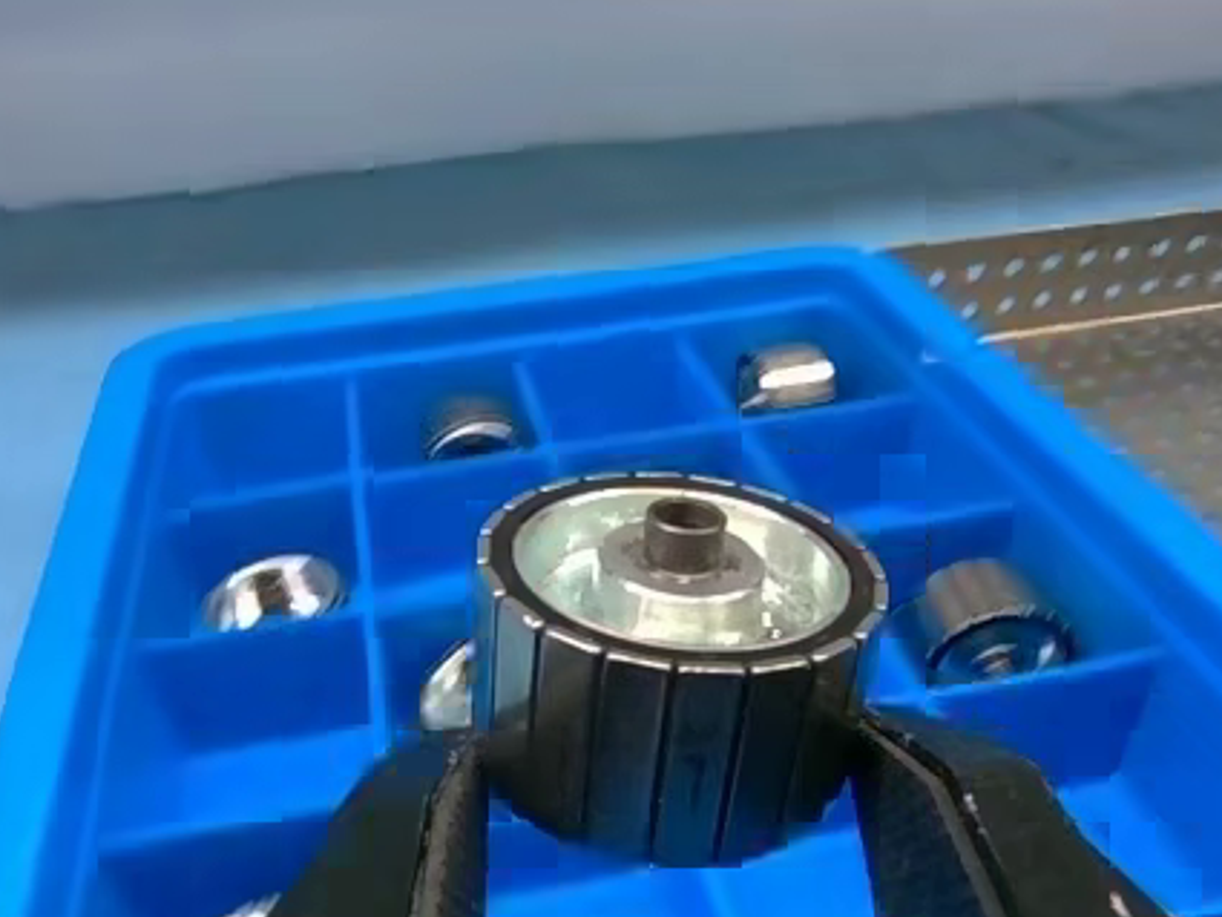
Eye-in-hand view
Edge to edge, the flanged metal roller at (677, 628) spans 1.2 inches.
